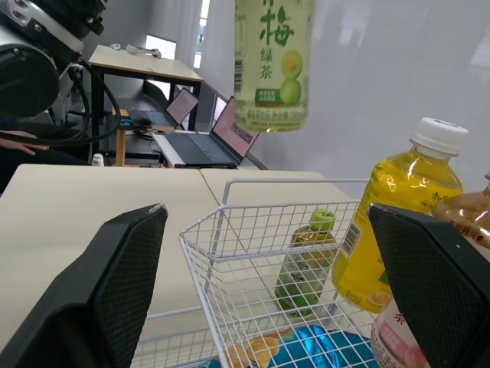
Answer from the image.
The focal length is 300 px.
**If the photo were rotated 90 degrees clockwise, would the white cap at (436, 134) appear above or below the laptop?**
Below.

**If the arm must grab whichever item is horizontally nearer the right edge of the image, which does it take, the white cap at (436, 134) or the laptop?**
The white cap.

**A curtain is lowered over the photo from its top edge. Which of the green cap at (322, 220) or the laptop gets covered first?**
The laptop.

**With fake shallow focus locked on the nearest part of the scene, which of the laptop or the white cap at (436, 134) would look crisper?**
The white cap.

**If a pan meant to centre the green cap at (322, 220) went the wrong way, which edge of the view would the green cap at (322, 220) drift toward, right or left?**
Right.

